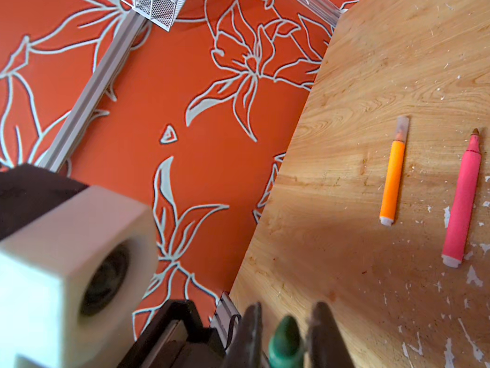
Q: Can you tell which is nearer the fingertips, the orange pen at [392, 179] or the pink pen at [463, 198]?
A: The pink pen.
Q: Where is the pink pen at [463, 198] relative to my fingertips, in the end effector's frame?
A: 0.158 m right / 0.081 m down / 0.163 m forward.
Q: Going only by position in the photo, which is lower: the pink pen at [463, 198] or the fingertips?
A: The fingertips.
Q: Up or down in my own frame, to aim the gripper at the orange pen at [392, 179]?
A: Down.
